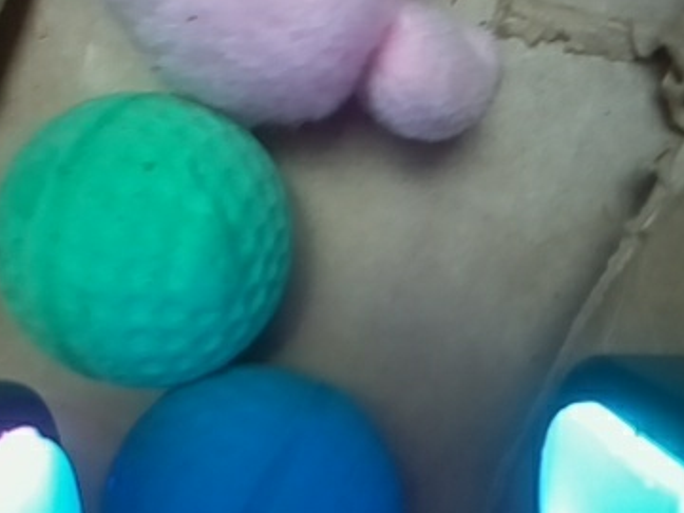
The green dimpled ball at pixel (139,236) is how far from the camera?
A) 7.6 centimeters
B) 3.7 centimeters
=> A)
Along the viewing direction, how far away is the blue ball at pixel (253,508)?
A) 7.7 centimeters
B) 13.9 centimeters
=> A)
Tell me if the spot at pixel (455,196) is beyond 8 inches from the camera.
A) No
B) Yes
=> A)
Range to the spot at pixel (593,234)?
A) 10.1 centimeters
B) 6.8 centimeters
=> A)
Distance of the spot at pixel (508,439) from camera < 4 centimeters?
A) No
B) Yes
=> A)
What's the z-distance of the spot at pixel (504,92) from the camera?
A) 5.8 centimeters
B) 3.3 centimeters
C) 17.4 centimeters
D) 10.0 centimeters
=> D)
